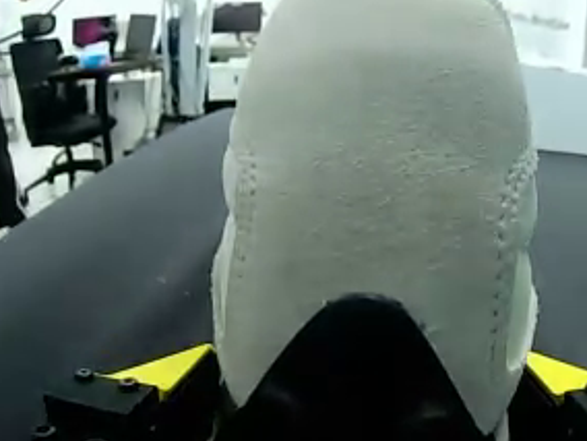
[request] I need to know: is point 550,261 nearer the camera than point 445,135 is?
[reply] nope
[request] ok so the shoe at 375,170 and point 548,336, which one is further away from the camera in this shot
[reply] point 548,336
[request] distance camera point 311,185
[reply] 7.6 cm
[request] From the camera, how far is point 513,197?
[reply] 7.1 cm
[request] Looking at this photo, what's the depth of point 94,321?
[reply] 17.1 cm
